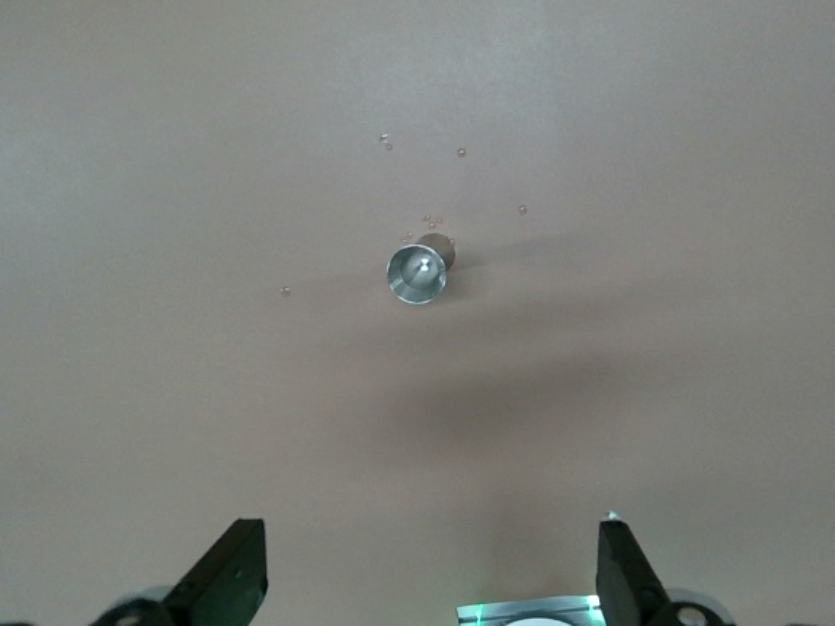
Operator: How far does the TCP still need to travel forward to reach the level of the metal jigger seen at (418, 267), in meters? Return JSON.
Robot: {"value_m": 0.293}
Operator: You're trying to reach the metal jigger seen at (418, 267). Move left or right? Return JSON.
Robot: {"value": "left"}
